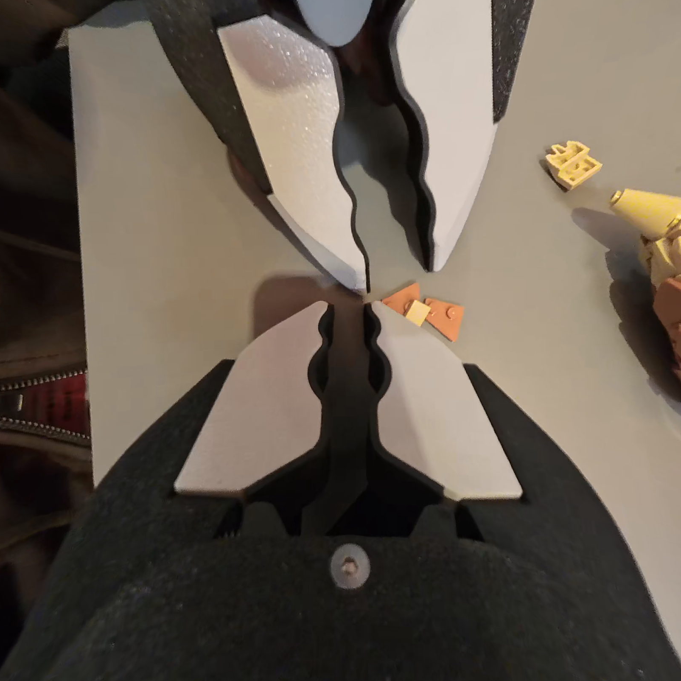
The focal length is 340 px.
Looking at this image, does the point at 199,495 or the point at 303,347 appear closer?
the point at 199,495

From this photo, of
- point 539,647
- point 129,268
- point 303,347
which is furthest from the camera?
point 129,268

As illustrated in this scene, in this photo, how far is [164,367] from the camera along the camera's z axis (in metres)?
0.15

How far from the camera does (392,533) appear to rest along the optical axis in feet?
0.45

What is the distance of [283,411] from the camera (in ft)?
0.27

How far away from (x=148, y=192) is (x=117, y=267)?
0.04m

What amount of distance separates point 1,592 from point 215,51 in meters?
0.21

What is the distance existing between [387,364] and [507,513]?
4.5cm

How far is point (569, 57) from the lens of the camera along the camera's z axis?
0.501ft

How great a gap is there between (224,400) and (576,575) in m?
0.07

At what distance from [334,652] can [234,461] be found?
36 millimetres

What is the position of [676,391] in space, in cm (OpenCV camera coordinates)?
(13.4, 2.0, 13.3)

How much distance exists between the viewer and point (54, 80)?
0.671 feet

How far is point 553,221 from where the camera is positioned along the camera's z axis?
14.5cm

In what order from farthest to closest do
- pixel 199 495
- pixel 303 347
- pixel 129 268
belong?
pixel 129 268, pixel 303 347, pixel 199 495

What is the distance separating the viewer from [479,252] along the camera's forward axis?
14.7 cm

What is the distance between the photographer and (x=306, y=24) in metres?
0.10

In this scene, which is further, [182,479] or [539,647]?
[182,479]

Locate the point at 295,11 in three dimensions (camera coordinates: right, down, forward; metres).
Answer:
(-0.014, -0.098, 0.098)

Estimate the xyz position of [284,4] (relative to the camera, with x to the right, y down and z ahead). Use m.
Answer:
(-0.016, -0.097, 0.095)

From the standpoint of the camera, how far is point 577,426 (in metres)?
0.14

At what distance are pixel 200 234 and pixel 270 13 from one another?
0.314 ft

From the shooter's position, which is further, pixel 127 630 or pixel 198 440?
pixel 198 440
